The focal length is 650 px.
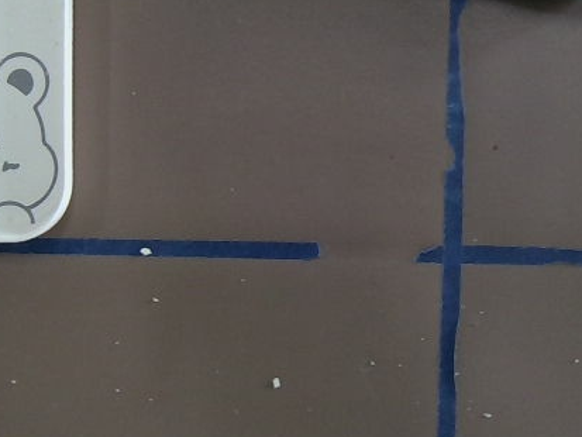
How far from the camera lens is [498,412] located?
34.6 centimetres

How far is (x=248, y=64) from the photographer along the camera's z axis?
372 millimetres

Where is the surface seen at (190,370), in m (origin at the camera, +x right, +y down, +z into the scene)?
(-0.057, 0.087, 0.373)

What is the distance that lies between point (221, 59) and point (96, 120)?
0.083m

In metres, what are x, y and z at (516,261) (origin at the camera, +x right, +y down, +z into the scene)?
(0.120, 0.023, 0.346)

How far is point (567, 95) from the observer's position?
0.344m

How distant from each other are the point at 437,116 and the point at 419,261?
80 mm

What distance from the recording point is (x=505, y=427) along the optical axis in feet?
1.131

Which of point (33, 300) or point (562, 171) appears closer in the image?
point (562, 171)

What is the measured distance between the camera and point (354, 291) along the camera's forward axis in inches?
14.14

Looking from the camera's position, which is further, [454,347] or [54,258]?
[54,258]

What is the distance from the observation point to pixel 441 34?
0.355 m

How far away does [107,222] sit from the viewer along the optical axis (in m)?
0.383

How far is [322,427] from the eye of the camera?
0.360 meters

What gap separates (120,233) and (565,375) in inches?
10.19

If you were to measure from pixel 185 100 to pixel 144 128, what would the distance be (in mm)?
29

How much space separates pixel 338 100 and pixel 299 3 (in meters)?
0.060

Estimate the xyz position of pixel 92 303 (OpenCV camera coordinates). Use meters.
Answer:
(-0.117, 0.050, 0.383)

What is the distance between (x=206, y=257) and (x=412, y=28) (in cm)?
17.1

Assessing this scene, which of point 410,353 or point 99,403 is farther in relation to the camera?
point 99,403

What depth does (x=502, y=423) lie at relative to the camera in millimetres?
345
